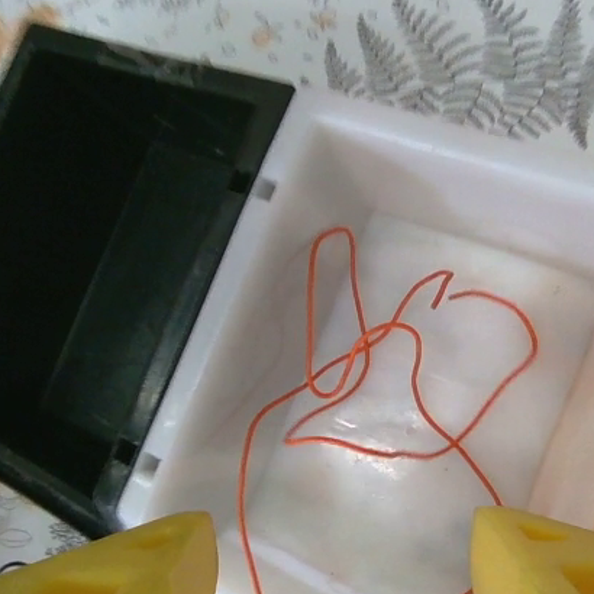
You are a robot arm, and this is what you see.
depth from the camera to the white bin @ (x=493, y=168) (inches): 6.0
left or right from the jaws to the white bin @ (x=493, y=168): right
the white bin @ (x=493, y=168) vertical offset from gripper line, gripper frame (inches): 1.7 up
